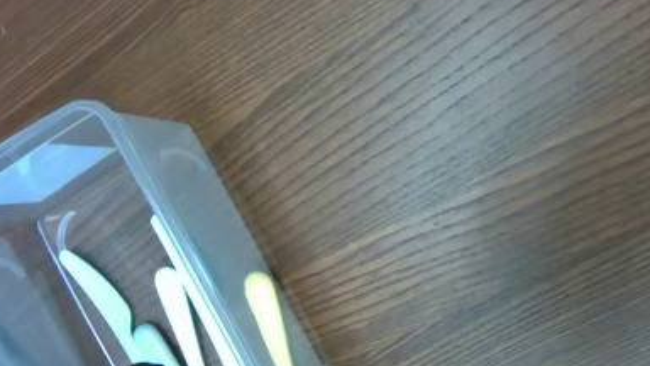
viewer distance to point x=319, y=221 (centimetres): 38.9
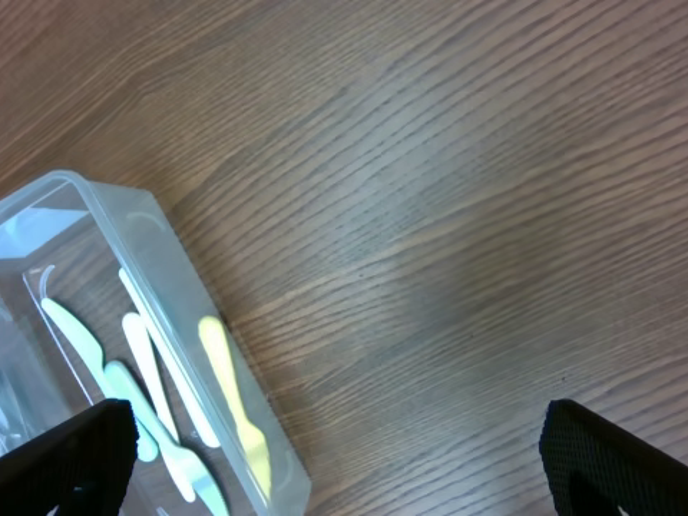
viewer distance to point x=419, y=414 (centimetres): 37.2
